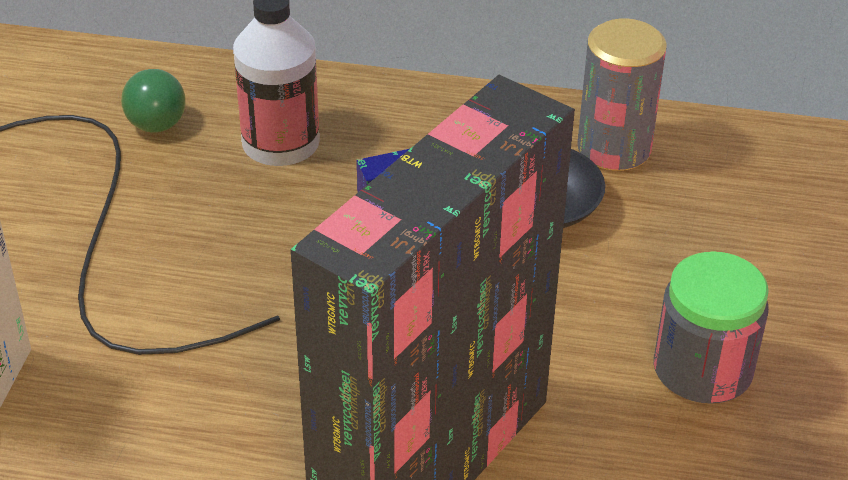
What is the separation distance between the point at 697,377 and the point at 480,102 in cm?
30.3

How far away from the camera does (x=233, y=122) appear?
141.3cm

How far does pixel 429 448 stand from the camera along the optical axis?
3.361 ft

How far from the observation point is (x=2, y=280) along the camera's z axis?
1133 mm

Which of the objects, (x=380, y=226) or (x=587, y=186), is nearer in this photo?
(x=380, y=226)

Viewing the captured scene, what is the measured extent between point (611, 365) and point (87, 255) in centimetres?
43.7

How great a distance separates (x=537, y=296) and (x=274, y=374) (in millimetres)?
239

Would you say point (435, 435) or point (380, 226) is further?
point (435, 435)

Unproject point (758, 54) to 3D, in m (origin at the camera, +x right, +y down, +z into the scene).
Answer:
(0.553, -0.307, 2.570)

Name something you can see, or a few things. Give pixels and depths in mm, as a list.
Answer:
- can [621,93]: 1306 mm
- bottle [276,86]: 1310 mm

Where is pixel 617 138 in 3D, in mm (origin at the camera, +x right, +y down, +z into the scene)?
(167, -87, 1339)

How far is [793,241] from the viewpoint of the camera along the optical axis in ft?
4.287

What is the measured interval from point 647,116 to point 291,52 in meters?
0.308

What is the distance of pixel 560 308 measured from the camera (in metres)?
1.247

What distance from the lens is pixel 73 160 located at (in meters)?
1.373

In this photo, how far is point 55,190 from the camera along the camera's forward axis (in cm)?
134.4

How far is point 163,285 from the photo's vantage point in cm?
126.1
